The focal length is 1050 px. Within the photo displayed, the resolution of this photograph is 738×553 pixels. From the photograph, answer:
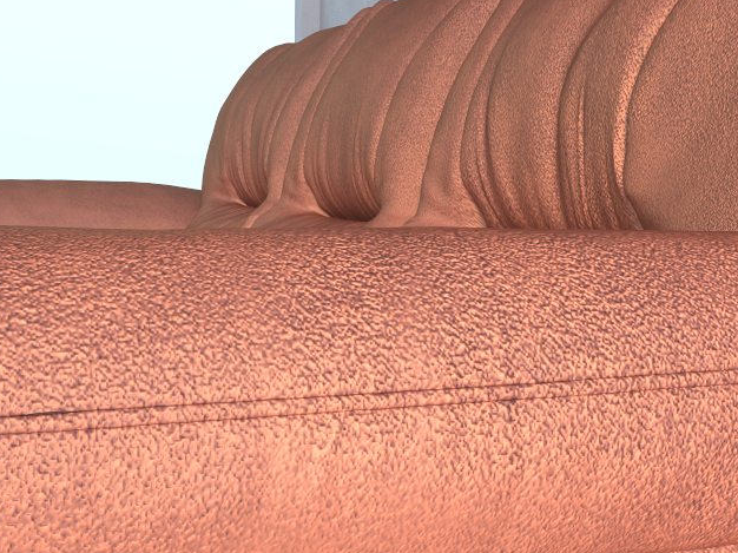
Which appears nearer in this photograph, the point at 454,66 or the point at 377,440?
the point at 377,440

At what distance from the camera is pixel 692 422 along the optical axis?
0.43 metres

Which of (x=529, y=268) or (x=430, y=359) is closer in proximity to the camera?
(x=430, y=359)

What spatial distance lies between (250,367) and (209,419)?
23 millimetres

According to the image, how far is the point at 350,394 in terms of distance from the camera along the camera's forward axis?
1.22 feet

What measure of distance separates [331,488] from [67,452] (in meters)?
0.09

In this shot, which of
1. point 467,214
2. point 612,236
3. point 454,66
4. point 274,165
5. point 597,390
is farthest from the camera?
point 274,165

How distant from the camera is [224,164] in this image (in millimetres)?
2162

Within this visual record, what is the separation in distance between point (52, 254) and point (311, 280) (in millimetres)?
95

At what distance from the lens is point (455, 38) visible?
51.3 inches

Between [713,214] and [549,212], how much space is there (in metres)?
0.28

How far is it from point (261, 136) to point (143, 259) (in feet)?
5.16

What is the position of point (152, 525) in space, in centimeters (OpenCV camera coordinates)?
(-7, 8, 35)

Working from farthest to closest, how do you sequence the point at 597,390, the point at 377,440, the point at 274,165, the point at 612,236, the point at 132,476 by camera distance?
1. the point at 274,165
2. the point at 612,236
3. the point at 597,390
4. the point at 377,440
5. the point at 132,476

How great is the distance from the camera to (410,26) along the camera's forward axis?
1.43 m

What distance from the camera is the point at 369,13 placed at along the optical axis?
68.4 inches

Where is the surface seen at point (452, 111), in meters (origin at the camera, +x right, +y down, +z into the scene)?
(0.09, -0.19, 1.19)

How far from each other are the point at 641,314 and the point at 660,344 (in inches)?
0.6

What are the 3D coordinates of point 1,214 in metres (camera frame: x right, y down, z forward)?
(-0.77, -0.13, 2.15)

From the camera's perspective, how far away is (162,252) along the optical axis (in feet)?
1.27

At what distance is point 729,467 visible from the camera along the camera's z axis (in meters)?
0.44

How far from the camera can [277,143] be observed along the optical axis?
1815mm

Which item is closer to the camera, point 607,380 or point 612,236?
point 607,380
